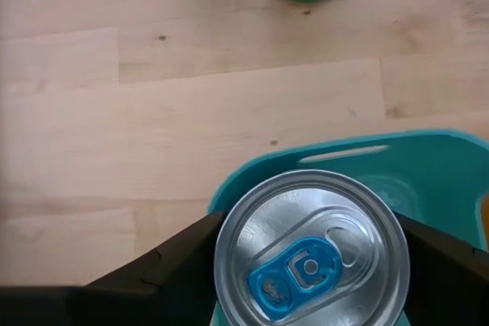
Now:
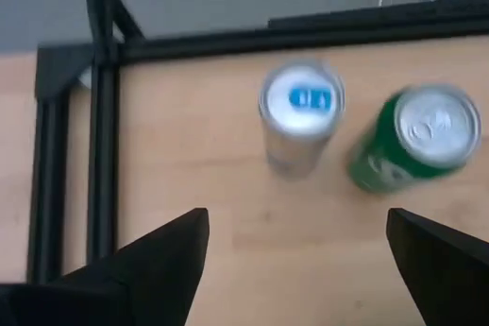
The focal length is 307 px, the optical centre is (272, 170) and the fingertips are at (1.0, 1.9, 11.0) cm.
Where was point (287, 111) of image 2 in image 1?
out of view
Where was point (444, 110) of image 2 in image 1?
out of view
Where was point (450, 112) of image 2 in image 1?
out of view
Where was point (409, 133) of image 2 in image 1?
out of view
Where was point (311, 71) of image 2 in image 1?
out of view
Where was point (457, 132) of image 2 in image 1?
out of view
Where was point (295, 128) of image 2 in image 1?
out of view
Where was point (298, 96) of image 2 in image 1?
out of view
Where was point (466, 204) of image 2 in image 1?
[420, 17]
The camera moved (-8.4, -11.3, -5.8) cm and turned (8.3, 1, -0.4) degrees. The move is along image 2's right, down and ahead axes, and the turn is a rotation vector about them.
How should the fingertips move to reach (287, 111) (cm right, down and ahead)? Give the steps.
Same point in image 1: out of view, so can't triangulate
Depth by eye ≈ 18.3 cm
Right of the camera = (x - centre x) × depth / focal length = (287 - 272) × 18.3 / 307 = 0.9 cm
Down from the camera = (y - centre y) × depth / focal length = (111 - 170) × 18.3 / 307 = -3.5 cm
From the fingertips = (right, down, depth) - fingertips = (0.9, -3.5, 18.3) - (1.0, 1.9, 11.0) = (-0.1, -5.4, 7.3) cm
Would the fingertips close on that exact spot? no
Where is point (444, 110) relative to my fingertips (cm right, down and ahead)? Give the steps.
Same point in image 1: out of view, so can't triangulate
Depth by eye ≈ 18.8 cm
Right of the camera = (x - centre x) × depth / focal length = (444 - 272) × 18.8 / 307 = 10.5 cm
Down from the camera = (y - centre y) × depth / focal length = (110 - 170) × 18.8 / 307 = -3.7 cm
From the fingertips = (right, down, depth) - fingertips = (10.5, -3.7, 18.8) - (1.0, 1.9, 11.0) = (9.5, -5.6, 7.8) cm
Would the fingertips close on that exact spot? no
